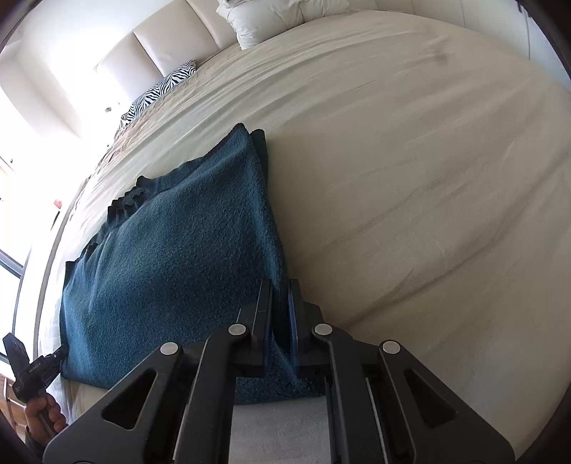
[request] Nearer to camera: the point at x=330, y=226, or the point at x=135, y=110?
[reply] The point at x=330, y=226 is nearer.
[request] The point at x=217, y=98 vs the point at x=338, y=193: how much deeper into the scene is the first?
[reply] I'd say 9.5 inches.
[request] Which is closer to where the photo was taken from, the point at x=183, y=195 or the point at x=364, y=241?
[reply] Looks like the point at x=364, y=241.
